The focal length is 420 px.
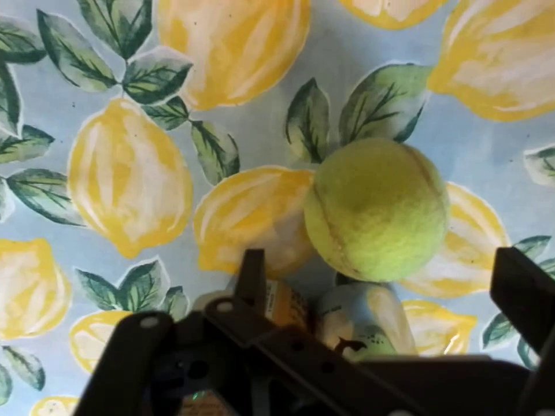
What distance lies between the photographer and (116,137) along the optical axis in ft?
0.764

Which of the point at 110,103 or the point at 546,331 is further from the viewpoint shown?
the point at 110,103

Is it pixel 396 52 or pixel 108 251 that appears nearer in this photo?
pixel 396 52

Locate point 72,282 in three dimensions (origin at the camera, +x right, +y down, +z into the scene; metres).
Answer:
(-0.130, 0.048, 0.278)

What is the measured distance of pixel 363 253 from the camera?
166 millimetres

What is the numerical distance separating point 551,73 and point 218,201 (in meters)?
0.179

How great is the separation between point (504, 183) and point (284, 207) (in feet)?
0.388

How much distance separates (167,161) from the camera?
0.770 ft

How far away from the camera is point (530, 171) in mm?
213

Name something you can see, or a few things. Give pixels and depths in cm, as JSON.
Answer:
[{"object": "tabletop", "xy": [253, 138], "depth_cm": 22.2}]

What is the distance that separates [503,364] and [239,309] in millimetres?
65

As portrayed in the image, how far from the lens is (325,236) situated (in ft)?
0.565

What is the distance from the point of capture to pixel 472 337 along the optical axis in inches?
10.20

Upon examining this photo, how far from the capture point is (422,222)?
16.4cm

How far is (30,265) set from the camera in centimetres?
27.6

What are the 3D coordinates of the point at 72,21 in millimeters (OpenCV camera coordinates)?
(-98, -90, 210)

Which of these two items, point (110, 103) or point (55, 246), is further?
point (55, 246)

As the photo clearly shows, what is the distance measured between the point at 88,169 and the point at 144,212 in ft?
0.125
